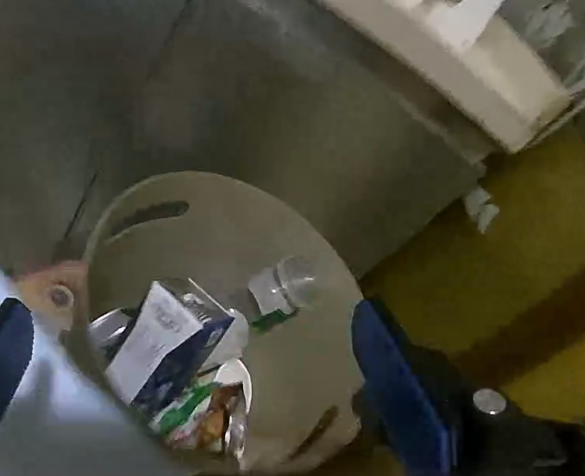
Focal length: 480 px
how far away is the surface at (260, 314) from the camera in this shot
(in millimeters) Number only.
390

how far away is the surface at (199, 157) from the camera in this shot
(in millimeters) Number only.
538

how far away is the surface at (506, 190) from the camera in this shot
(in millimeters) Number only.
519

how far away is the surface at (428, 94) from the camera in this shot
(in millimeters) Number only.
472

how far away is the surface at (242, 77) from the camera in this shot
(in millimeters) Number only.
468

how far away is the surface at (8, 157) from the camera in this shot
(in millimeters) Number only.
555

